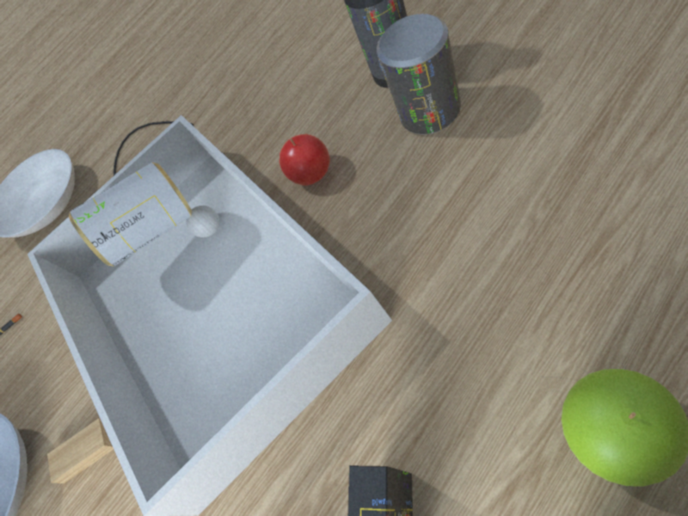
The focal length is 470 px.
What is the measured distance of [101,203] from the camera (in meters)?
0.50

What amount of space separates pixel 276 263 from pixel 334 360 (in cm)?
15.4

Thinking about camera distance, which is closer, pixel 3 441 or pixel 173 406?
pixel 173 406

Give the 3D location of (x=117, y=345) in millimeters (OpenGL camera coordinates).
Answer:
(-274, -105, -571)

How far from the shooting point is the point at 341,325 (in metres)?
0.41

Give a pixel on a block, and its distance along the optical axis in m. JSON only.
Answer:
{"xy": [78, 452], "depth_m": 0.503}

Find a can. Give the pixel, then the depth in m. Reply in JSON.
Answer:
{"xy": [420, 73], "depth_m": 0.475}

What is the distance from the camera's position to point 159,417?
505 mm

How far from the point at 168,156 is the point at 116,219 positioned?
0.16 m

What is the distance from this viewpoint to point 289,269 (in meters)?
0.53

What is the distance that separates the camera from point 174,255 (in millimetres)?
606

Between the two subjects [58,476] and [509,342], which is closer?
[509,342]

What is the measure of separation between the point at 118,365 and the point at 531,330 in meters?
0.44

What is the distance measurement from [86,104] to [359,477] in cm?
83.1

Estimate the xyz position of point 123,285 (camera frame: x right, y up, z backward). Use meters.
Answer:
(-0.286, -0.035, -0.613)

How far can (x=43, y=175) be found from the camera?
0.78 meters

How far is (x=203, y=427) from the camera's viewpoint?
0.48m

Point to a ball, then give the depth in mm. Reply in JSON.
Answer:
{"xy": [203, 221], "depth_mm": 569}

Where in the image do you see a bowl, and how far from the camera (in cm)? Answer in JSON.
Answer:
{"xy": [35, 193], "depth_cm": 77.5}

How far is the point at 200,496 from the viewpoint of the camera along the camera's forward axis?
0.43 metres
